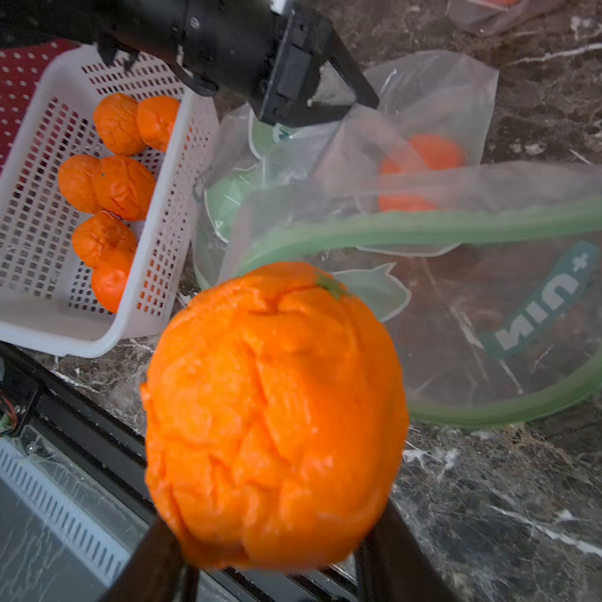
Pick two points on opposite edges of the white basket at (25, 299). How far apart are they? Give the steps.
True size ≈ 25.5 cm
Edges: (1, 173), (190, 236)
Apparent size = √((190 - 1)² + (236 - 173)²) = 199 px
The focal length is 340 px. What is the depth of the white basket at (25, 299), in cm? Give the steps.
Distance = focal length × true size / apparent size = 340 × 25.5 / 199 = 43.6 cm
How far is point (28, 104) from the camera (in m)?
0.506
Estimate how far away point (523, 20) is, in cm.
35.1
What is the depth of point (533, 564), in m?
0.241
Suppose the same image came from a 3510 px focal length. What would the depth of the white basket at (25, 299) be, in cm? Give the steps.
Distance = focal length × true size / apparent size = 3510 × 25.5 / 199 = 449.8 cm
